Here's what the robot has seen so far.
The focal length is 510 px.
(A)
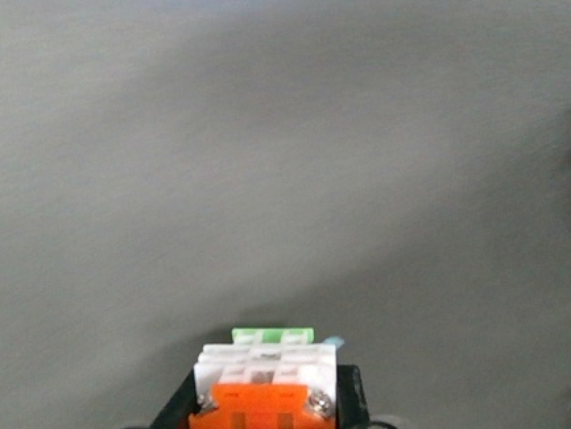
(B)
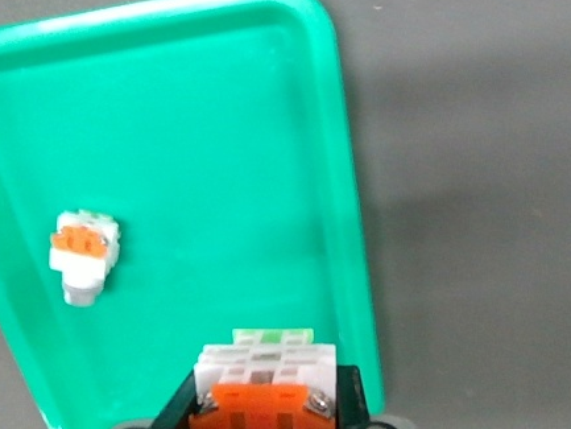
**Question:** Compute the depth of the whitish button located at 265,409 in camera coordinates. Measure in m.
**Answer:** 0.123

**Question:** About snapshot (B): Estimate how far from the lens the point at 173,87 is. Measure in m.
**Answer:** 0.332

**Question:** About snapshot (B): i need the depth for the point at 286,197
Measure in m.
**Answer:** 0.356

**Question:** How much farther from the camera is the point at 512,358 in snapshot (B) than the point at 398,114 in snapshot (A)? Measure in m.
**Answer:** 0.246

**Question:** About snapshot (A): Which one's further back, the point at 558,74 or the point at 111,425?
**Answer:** point at 111,425

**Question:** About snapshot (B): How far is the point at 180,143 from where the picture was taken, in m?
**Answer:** 0.346

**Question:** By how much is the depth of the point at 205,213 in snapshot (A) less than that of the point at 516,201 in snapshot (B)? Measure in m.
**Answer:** 0.191

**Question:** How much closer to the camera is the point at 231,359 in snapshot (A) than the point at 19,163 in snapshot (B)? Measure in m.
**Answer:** 0.222

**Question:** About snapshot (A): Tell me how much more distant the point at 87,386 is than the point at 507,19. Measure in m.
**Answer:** 0.031

